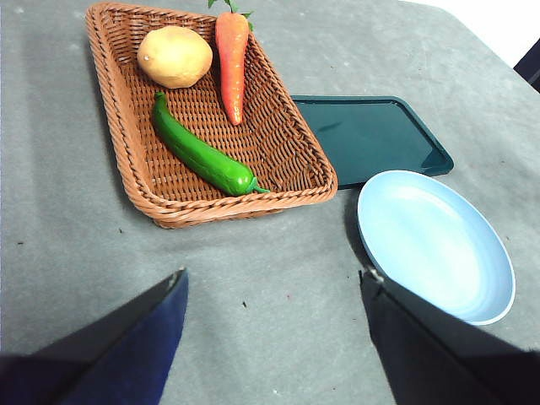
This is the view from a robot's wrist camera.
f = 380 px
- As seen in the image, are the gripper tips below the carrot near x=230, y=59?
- yes
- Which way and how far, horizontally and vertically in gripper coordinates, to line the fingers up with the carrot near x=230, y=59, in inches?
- 2.1 inches to the left, then 2.8 inches up
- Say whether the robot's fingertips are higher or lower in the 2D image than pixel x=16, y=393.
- higher
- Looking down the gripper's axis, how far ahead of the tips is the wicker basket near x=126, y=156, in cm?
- 17.9 centimetres
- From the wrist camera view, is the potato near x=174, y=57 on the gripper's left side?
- yes
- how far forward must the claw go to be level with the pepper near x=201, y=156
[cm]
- 23.9 centimetres
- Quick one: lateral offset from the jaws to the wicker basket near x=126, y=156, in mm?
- 116 millimetres to the left
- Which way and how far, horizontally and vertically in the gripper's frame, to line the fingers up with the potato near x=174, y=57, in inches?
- 4.2 inches to the left, then 2.9 inches up
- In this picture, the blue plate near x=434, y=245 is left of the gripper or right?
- right
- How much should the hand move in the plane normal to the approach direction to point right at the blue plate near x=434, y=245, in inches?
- 7.3 inches to the right, then 5.2 inches down
